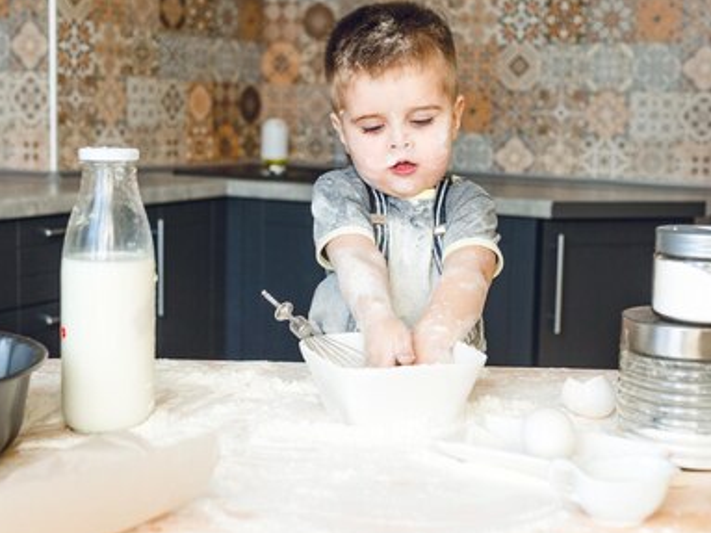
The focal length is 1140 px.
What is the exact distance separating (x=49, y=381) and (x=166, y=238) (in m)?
1.58

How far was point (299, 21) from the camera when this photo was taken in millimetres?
3629

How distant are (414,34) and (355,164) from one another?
0.58 feet

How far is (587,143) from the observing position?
3208mm

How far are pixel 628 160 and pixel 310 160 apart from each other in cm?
103

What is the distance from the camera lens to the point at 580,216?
255 centimetres

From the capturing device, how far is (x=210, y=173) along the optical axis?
3.24 metres

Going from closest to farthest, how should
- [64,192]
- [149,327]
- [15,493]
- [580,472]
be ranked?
[15,493], [580,472], [149,327], [64,192]

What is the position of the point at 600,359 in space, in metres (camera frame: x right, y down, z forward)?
(0.57, 0.22, 2.65)

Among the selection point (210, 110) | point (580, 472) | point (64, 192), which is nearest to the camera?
point (580, 472)

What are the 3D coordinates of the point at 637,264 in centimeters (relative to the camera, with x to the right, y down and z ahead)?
(66, 0, 264)

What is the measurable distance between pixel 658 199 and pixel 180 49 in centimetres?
151

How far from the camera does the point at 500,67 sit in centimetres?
329

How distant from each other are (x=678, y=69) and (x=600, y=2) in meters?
0.29

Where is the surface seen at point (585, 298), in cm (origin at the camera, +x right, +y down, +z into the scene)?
(53, 7, 260)

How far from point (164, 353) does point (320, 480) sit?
2010mm

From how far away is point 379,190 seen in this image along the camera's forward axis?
1504 mm

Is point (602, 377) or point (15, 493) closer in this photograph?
point (15, 493)

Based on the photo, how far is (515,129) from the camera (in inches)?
130

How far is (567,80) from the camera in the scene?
10.5 ft

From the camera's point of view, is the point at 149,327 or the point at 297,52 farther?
the point at 297,52

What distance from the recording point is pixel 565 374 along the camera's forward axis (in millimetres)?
1295

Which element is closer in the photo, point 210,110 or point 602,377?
point 602,377
